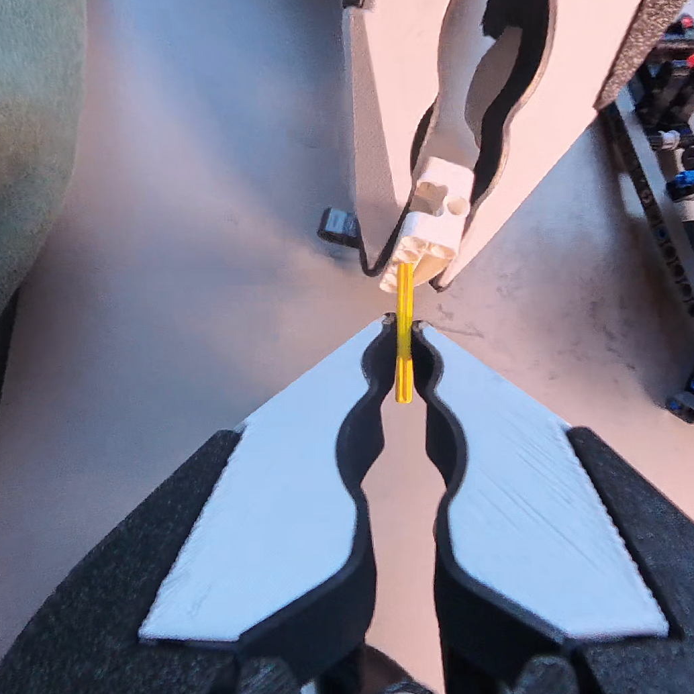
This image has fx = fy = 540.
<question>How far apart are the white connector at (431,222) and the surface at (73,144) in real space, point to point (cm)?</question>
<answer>9.7</answer>
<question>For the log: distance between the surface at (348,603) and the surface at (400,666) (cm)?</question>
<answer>11.2</answer>
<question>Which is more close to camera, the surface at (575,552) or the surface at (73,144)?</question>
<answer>surface at (575,552)</answer>
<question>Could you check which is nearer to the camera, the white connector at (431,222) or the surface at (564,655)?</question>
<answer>surface at (564,655)</answer>
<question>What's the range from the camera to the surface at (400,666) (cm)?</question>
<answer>15.9</answer>
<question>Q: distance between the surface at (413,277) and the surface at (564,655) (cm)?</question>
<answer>11.4</answer>
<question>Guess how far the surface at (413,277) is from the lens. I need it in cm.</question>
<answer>15.7</answer>
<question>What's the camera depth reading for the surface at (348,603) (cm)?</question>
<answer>6.9</answer>
